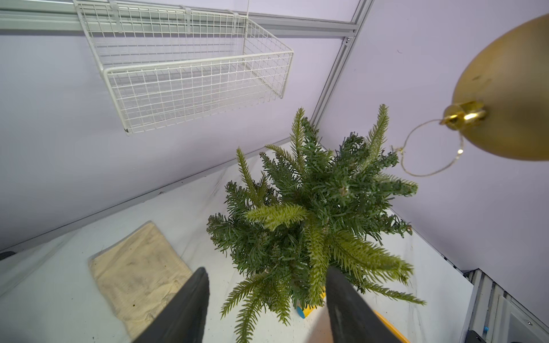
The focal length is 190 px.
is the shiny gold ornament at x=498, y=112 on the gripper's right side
yes

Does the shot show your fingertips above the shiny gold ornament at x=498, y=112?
no

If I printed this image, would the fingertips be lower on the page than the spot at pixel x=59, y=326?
no

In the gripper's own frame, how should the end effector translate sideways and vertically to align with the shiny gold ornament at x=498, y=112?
right: 98 millimetres / up: 71 millimetres

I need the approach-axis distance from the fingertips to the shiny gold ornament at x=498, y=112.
21 millimetres

